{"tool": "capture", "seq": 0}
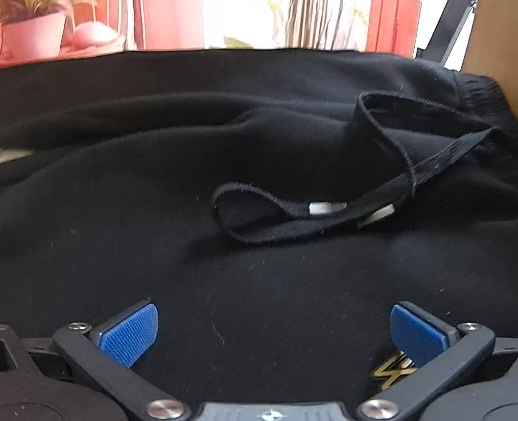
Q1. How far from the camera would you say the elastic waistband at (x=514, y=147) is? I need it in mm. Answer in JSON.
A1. {"value_mm": 229}

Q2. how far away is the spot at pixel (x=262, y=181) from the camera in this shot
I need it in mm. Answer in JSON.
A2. {"value_mm": 216}

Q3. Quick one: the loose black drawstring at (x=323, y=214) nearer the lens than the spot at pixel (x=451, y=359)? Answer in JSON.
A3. {"value": false}

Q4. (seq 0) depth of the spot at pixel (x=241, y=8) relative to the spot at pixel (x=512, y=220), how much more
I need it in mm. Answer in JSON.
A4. {"value_mm": 342}

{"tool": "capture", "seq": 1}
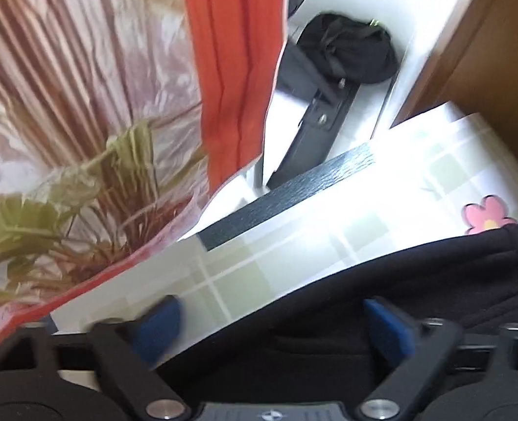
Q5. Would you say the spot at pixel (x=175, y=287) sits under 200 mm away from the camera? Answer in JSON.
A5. {"value": true}

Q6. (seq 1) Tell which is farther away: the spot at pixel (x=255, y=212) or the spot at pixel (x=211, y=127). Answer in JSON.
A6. {"value": "spot at pixel (x=211, y=127)"}

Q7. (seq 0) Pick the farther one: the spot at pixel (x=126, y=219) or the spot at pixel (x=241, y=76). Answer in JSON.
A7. {"value": "spot at pixel (x=241, y=76)"}

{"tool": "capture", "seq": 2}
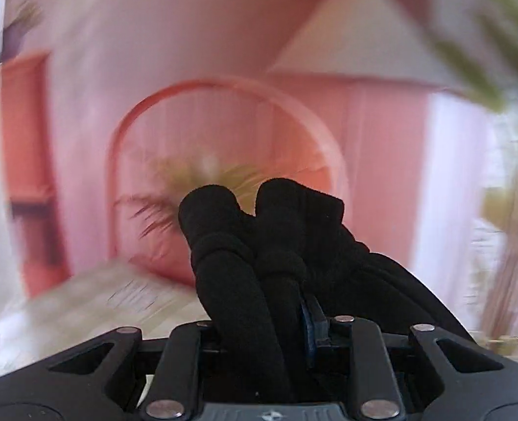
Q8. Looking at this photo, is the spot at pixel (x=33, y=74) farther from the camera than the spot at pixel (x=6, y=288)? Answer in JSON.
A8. {"value": false}

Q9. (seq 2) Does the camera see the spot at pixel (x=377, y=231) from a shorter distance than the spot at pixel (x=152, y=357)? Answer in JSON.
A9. {"value": false}

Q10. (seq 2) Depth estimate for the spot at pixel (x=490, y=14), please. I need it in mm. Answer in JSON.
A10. {"value_mm": 379}

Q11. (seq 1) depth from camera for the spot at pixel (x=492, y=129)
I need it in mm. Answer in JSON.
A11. {"value_mm": 213}

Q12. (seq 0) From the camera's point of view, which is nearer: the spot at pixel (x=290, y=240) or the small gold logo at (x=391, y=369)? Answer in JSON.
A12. {"value": "small gold logo at (x=391, y=369)"}

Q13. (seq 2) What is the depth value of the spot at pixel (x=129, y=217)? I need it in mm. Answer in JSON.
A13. {"value_mm": 616}

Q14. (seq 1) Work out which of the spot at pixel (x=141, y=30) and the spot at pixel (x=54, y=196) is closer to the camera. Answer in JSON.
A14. {"value": "spot at pixel (x=141, y=30)"}

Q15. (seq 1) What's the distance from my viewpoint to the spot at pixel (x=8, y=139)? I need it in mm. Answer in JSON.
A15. {"value_mm": 206}

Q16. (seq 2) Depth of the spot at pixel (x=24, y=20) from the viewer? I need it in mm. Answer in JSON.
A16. {"value_mm": 569}

